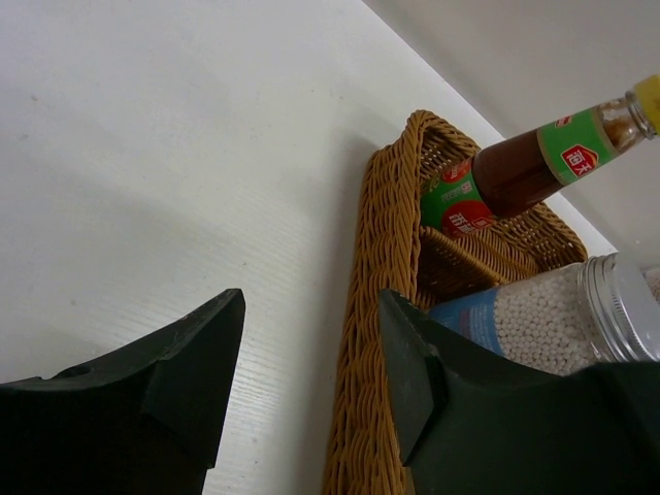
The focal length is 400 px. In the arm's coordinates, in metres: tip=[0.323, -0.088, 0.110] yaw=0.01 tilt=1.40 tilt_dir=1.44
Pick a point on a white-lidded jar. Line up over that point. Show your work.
White-lidded jar: at (579, 315)
Where the gripper would land: (203, 348)
Gap right in the image ≈ 0.123 m
Gap up in the image ≈ 0.006 m
Image right, in the arm's axes = (cos(yaw), sin(yaw)) = (cos(0.01), sin(0.01)) = (1.000, 0.010)
Image up, in the arm's axes = (-sin(yaw), cos(yaw)) = (-0.010, 1.000)
Move = gap right * image right + gap up * image up = 0.123 * (1.000, 0.010) + 0.006 * (-0.010, 1.000) = (0.123, 0.007) m
Target = tip + move = (0.323, -0.088) + (0.123, 0.007) = (0.446, -0.081) m
Length of the move = sqrt(0.123^2 + 0.007^2) = 0.123 m
Lined up already (within 0.02 m)? 0.123 >= 0.02, so no
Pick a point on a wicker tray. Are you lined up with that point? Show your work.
Wicker tray: at (404, 257)
Where the gripper would land: (203, 348)
Gap right in the image ≈ 0.097 m
Gap up in the image ≈ 0.059 m
Image right, in the arm's axes = (cos(yaw), sin(yaw)) = (cos(0.01), sin(0.01)) = (1.000, 0.010)
Image up, in the arm's axes = (-sin(yaw), cos(yaw)) = (-0.010, 1.000)
Move = gap right * image right + gap up * image up = 0.097 * (1.000, 0.010) + 0.059 * (-0.010, 1.000) = (0.096, 0.060) m
Target = tip + move = (0.323, -0.088) + (0.096, 0.060) = (0.419, -0.028) m
Length of the move = sqrt(0.096^2 + 0.060^2) = 0.113 m
Lined up (within 0.02 m)? 0.113 >= 0.02, so no
